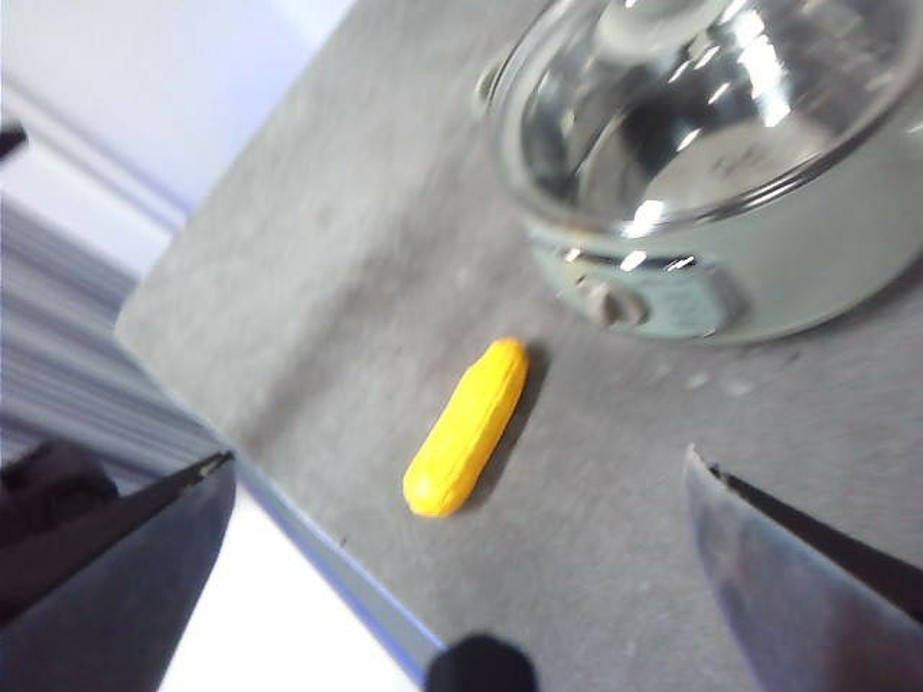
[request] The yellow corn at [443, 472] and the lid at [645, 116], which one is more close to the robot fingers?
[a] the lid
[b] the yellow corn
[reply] b
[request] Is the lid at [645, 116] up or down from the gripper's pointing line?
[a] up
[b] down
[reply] a
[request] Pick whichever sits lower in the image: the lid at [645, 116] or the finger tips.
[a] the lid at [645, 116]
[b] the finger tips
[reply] b
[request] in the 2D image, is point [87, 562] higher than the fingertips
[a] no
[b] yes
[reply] a
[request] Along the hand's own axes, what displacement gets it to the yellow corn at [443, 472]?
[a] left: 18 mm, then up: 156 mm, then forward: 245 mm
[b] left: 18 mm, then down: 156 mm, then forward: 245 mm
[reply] b
